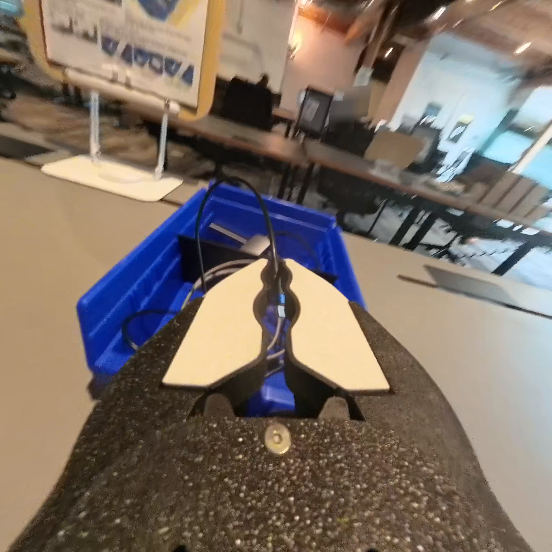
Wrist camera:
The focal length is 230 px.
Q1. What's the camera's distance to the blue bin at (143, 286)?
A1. Around 8.5 in.

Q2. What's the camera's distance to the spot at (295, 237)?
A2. Around 15.7 in.

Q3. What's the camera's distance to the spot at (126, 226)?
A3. Around 15.3 in.

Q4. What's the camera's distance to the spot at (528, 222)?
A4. Around 71.4 in.

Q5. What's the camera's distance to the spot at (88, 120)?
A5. Around 130.7 in.

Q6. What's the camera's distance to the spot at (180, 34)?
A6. Around 16.6 in.

